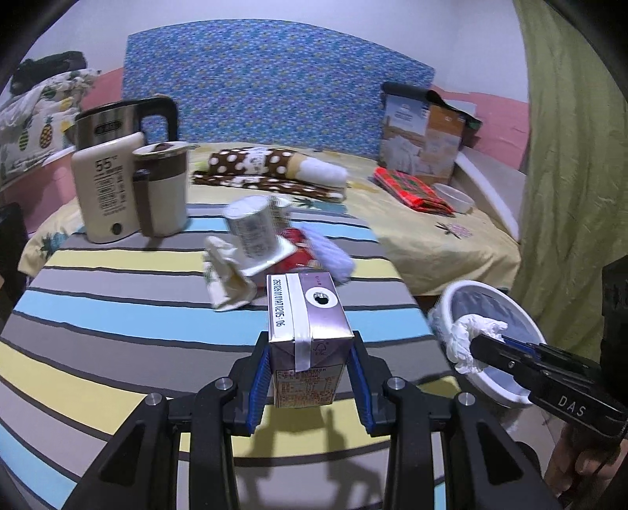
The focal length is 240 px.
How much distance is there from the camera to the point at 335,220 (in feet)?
1.445

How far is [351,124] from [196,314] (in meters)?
1.442

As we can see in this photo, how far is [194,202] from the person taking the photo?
570mm

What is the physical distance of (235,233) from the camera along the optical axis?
212 mm

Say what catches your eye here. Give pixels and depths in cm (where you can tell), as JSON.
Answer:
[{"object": "crushed paper wrapper", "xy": [227, 278]}, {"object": "purple drink carton", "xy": [308, 333], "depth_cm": 10.3}, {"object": "tipped yogurt cup", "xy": [255, 235], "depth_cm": 21.9}, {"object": "striped bench", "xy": [118, 314], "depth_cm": 19.6}]

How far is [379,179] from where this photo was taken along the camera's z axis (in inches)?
38.38

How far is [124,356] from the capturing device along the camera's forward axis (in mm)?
164

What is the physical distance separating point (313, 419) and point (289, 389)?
0.070 meters

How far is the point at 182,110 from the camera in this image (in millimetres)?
964

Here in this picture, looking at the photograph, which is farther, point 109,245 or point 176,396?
point 109,245

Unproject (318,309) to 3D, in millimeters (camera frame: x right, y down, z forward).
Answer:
(3, 16, 113)

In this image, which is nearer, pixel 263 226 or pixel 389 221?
pixel 263 226

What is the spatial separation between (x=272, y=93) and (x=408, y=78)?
0.877 meters

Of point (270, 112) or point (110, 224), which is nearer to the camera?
point (110, 224)

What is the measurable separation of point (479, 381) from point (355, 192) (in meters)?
0.762

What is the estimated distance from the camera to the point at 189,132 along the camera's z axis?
106.0 cm

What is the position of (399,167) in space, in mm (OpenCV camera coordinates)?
(493, -610, 1202)

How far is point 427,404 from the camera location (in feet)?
0.212
